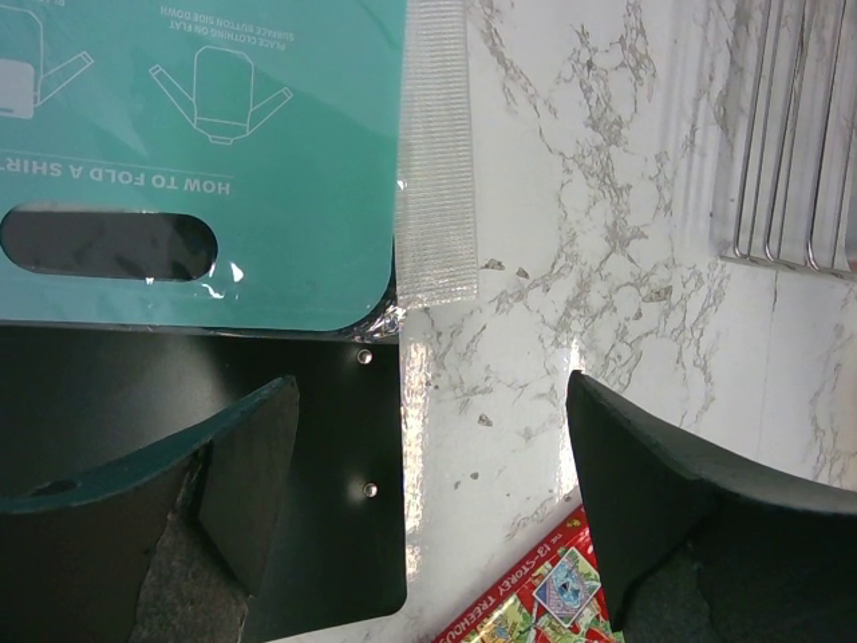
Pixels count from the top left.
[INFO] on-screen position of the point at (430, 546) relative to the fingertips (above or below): below
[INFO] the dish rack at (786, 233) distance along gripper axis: 8.1 inches
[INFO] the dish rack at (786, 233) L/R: right
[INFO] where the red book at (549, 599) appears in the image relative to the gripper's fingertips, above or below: below
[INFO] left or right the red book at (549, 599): right
